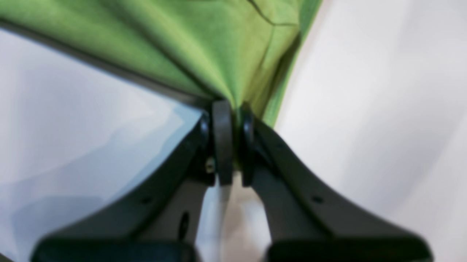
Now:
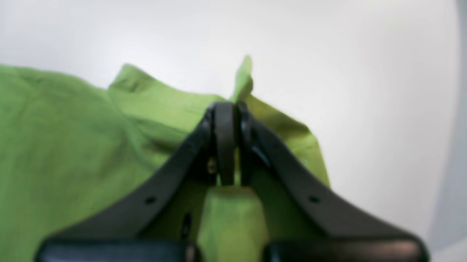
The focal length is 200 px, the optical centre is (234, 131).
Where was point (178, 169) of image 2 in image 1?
on the gripper
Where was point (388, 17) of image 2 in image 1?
out of view
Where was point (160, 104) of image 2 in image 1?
out of view
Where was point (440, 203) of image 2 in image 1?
out of view
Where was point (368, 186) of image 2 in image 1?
out of view
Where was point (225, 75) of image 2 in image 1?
out of view
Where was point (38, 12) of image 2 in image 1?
out of view
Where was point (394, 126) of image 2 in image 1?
out of view
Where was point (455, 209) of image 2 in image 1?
out of view
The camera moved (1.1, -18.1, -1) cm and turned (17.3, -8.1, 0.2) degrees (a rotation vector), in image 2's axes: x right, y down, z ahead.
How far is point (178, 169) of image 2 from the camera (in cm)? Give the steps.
Match in image 1: it moves with the camera, so can't triangulate
Depth ≈ 7.0 cm
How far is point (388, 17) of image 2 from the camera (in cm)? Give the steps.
Match in image 1: out of view, so can't triangulate
Depth ≈ 18.7 cm
